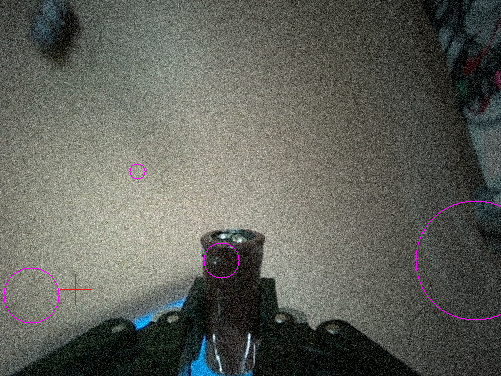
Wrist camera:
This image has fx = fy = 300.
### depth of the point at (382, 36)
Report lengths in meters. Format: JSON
{"result_m": 0.361}

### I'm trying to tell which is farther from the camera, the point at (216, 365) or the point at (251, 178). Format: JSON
{"result": "point at (251, 178)"}

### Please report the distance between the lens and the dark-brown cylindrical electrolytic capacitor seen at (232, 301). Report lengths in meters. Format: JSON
{"result_m": 0.132}

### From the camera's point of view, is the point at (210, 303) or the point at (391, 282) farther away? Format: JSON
{"result": "point at (391, 282)"}

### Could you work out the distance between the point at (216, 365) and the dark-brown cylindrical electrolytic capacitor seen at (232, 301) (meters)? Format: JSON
{"result_m": 0.033}

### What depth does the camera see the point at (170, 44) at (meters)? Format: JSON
{"result_m": 0.326}

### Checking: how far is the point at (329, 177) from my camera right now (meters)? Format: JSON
{"result_m": 0.363}

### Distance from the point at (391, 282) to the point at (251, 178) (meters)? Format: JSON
{"result_m": 0.225}

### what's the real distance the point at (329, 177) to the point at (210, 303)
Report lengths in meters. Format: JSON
{"result_m": 0.262}

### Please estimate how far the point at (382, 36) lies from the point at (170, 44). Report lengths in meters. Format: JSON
{"result_m": 0.249}

